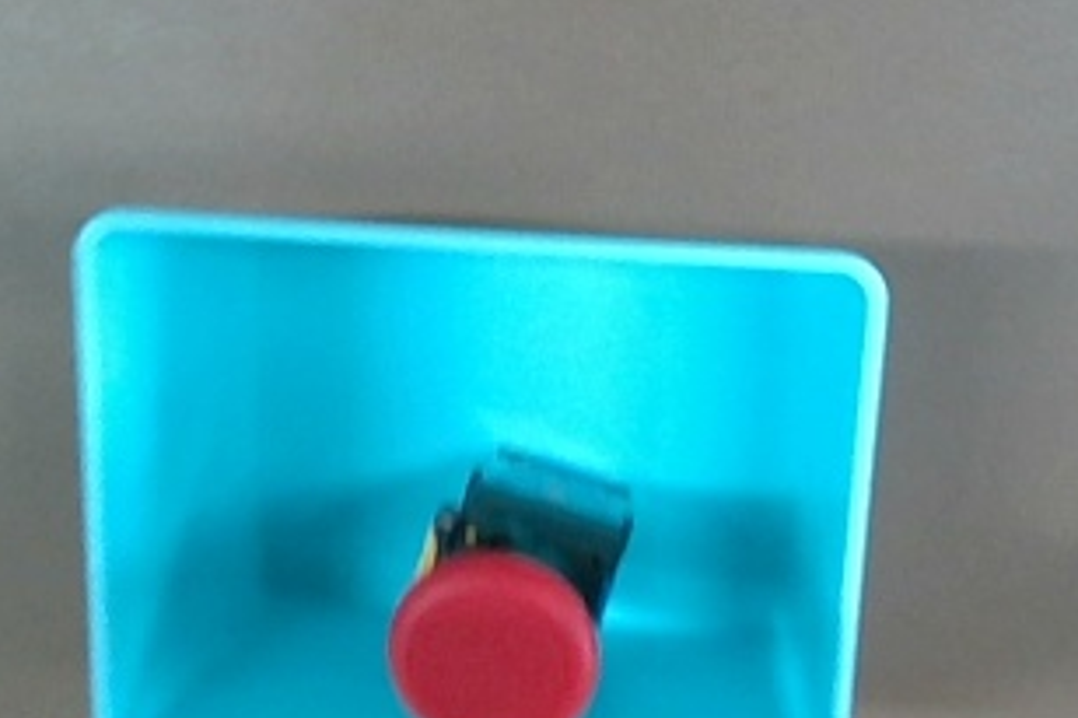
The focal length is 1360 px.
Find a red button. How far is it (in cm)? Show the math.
Position in the image: (491, 642)
Opposite edges: (390, 653), (596, 653)
Size in the image = 596 - 390 = 206 px
Actual size ≈ 3.7 cm
Depth = focal length · actual size / size in the image = 1360 · 3.7 / 206 = 24.4 cm
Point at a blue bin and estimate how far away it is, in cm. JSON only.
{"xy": [299, 387], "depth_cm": 31.7}
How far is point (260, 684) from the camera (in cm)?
29.2
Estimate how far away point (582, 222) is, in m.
0.31
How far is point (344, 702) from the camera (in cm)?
28.8
